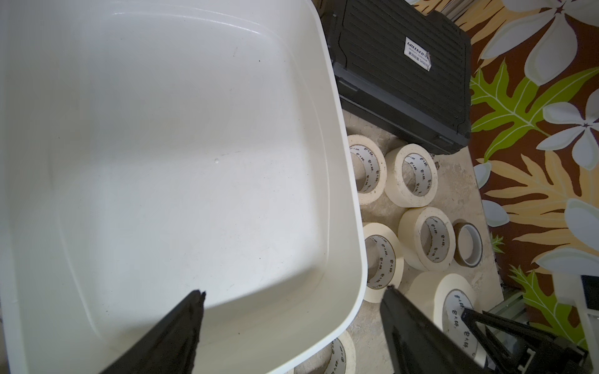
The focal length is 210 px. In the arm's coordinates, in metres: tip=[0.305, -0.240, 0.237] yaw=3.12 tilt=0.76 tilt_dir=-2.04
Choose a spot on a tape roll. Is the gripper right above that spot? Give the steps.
Tape roll: at (423, 172)
Going straight down, the gripper lands at: (237, 254)
Gap right in the picture ≈ 0.367 m
Gap up in the picture ≈ 0.140 m
Picture right, in the arm's axes = (cos(yaw), sin(yaw)) = (cos(3.12), sin(3.12)) = (-1.000, 0.022)
Picture up, in the arm's axes = (-sin(yaw), cos(yaw)) = (-0.022, -1.000)
Move = gap right × picture right + gap up × picture up = 0.367 × (-1.000, 0.022) + 0.140 × (-0.022, -1.000) = (-0.370, -0.132) m
New position = tip + move = (0.305, -0.240) + (-0.370, -0.132) = (-0.065, -0.372) m
Length of the move = √((-0.370)² + (-0.132)²) = 0.393 m
Lined up (within 0.02 m)? 0.393 ≥ 0.02, so no
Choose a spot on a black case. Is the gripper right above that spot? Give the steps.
Black case: at (415, 102)
Going straight down, the gripper lands at: (237, 254)
Gap right in the picture ≈ 0.288 m
Gap up in the picture ≈ 0.240 m
Picture right, in the arm's axes = (cos(yaw), sin(yaw)) = (cos(3.12), sin(3.12)) = (-1.000, 0.022)
Picture up, in the arm's axes = (-sin(yaw), cos(yaw)) = (-0.022, -1.000)
Move = gap right × picture right + gap up × picture up = 0.288 × (-1.000, 0.022) + 0.240 × (-0.022, -1.000) = (-0.293, -0.234) m
New position = tip + move = (0.305, -0.240) + (-0.293, -0.234) = (0.012, -0.474) m
Length of the move = √((-0.293)² + (-0.234)²) = 0.375 m
Lined up (within 0.02 m)? 0.375 ≥ 0.02, so no
